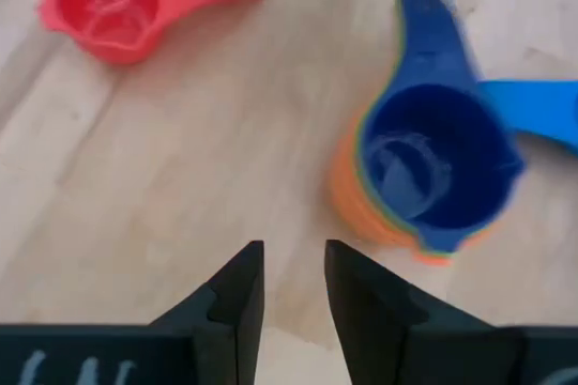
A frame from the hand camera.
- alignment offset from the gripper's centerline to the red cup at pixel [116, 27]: Left by 10cm, up by 8cm.
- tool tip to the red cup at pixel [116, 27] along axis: 14cm.
